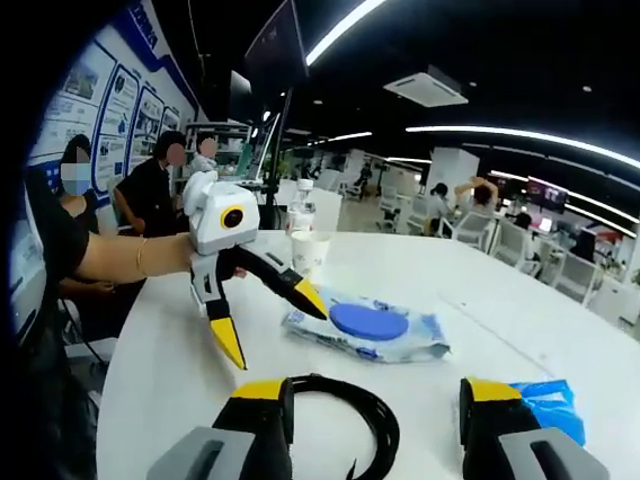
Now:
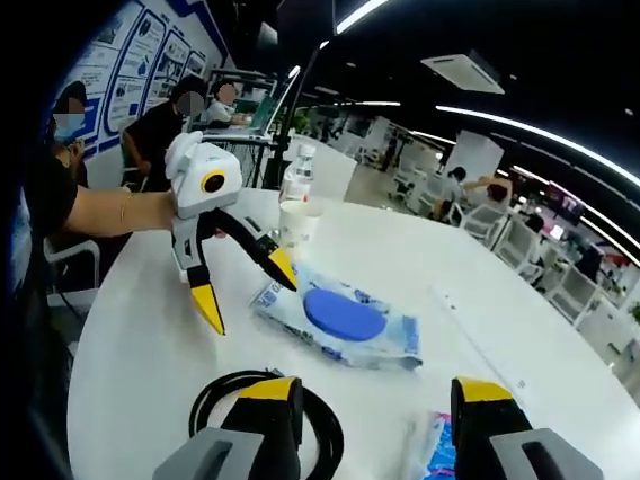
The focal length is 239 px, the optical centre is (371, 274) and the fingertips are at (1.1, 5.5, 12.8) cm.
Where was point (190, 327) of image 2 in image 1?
[213, 361]
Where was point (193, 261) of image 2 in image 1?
[212, 296]
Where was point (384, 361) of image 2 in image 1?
[416, 352]
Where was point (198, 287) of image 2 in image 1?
[218, 320]
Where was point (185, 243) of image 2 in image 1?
[204, 279]
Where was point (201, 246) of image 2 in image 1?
[220, 282]
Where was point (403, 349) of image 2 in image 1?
[430, 339]
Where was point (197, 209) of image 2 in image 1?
[217, 245]
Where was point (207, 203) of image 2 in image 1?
[227, 239]
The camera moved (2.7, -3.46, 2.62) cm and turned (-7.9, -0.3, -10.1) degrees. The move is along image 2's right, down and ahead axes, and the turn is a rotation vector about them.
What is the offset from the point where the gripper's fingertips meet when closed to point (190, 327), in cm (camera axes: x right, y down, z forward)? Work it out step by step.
Same point in image 1: (213, 361)
Lens distortion: too large to triangulate
Depth by eye: about 20.8 cm
Right of the camera: about -20.4 cm
Down from the camera: about 5.9 cm
Offset = (right, down, depth) - fingertips = (-20.4, 5.9, 20.8) - (1.1, 5.5, 12.8) = (-21.5, 0.4, 8.0) cm
Between the fingers? no
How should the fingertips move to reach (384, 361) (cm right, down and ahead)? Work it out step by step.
Same point in image 1: (416, 352)
Lens distortion: small
Without the rotation = (416, 352) rotated by (7.9, 0.3, 10.1) degrees = (405, 324)
Shift in y = 324 - 361 = -37 px
Pixels from centre = 324 - 274 = 50 px
Depth = (focal length * move down - pixels from centre * move ahead) / shift = (239 * (-3.46) - 50 * 2.62) / (-37) = (-826.94 - 131) / (-37) = -957.94 / (-37) = 25.9 cm
Right of the camera: about 1.5 cm
Down from the camera: about 9.8 cm
Offset = (right, down, depth) - fingertips = (1.5, 9.8, 25.9) - (1.1, 5.5, 12.8) = (0.4, 4.3, 13.1) cm
Between the fingers? no
